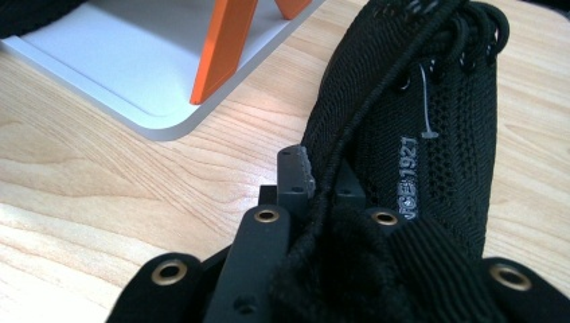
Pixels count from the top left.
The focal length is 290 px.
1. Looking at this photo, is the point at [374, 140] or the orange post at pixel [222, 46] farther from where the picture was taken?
The orange post at pixel [222, 46] is the more distant one.
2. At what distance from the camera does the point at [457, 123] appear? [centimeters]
The depth is 11.9 centimeters.
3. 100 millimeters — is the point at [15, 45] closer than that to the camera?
No
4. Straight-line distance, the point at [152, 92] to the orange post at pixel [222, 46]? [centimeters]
Somewhere around 5.7 centimeters.
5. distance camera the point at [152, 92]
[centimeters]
Estimated at 18.6 centimeters.
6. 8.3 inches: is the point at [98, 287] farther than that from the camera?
No
